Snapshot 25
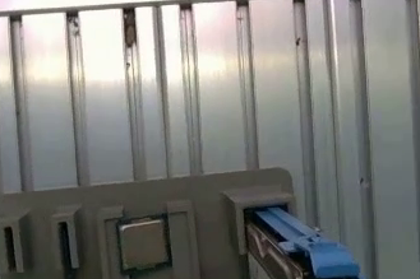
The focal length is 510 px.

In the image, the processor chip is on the left.
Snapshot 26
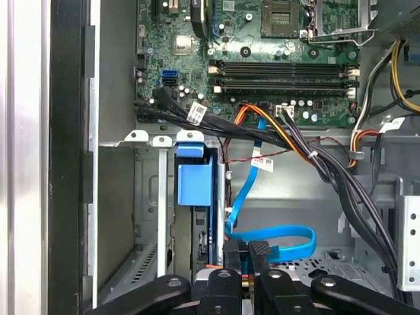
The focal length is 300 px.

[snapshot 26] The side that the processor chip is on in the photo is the right.
